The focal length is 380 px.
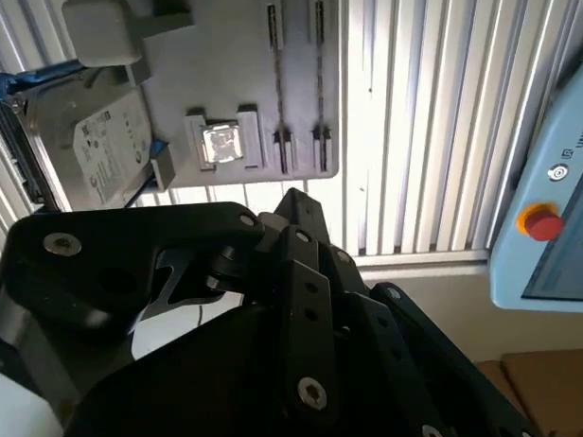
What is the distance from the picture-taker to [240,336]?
7.7 centimetres

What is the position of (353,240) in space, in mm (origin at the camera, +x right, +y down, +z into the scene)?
(69, 25, 417)

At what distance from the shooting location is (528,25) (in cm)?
30.7

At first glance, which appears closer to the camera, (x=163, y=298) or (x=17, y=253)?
(x=17, y=253)

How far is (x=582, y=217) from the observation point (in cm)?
36.8

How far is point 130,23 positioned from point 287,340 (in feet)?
0.596

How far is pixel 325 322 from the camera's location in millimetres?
82

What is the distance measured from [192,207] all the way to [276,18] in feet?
0.776

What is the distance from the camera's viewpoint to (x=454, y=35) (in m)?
0.311

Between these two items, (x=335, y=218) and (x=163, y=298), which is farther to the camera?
(x=335, y=218)

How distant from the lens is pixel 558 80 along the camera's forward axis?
0.328 metres

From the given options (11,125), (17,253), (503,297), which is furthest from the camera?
(503,297)

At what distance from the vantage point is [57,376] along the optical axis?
63mm

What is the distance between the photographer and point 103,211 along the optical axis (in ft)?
0.279

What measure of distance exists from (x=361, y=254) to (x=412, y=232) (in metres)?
0.062

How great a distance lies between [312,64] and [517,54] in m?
0.175

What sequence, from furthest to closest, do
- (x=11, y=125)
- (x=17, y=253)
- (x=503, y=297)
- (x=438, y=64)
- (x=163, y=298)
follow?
1. (x=503, y=297)
2. (x=438, y=64)
3. (x=11, y=125)
4. (x=163, y=298)
5. (x=17, y=253)

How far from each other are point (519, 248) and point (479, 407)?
14.12 inches

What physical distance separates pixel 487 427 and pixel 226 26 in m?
0.311

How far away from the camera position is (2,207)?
1.292 feet

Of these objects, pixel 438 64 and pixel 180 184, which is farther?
pixel 180 184

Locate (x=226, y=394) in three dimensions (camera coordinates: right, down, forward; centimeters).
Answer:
(-1.1, 3.0, 6.4)

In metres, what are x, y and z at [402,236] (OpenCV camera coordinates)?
(0.123, 0.021, 0.415)
